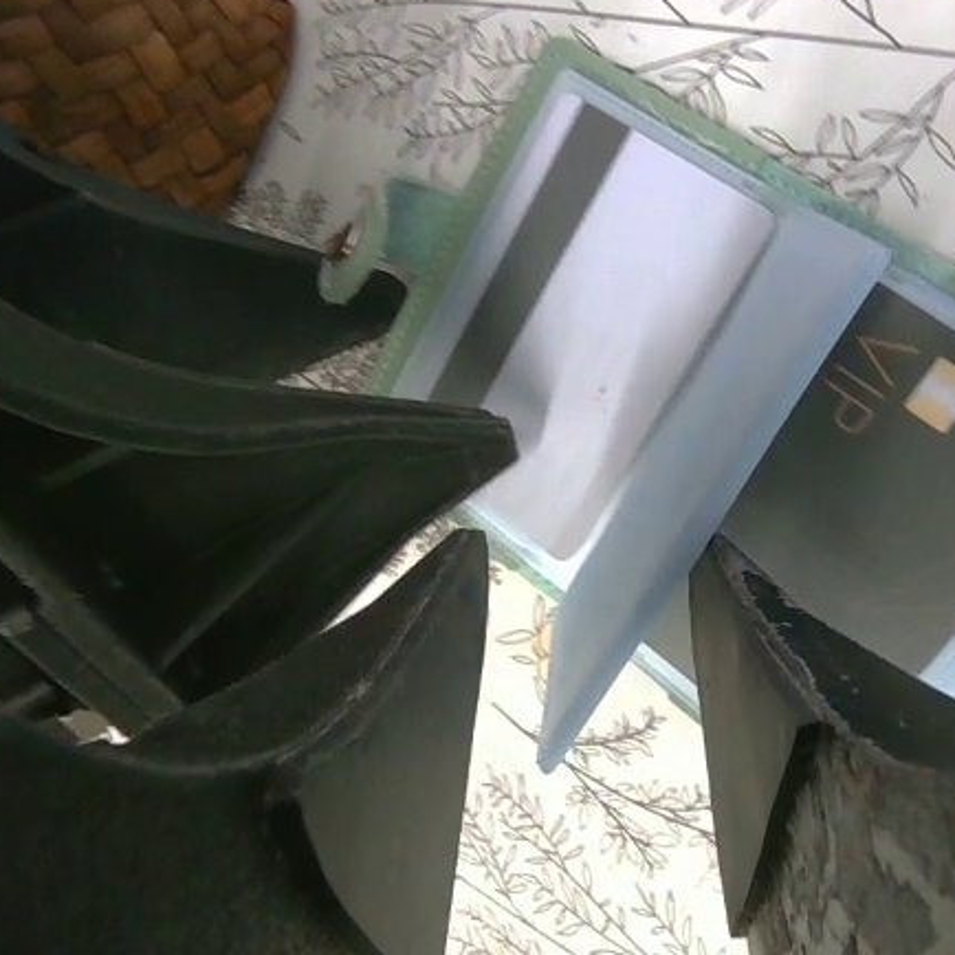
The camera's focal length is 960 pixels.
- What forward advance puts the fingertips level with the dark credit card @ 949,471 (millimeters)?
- approx. 25 mm
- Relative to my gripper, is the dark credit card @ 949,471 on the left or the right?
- right
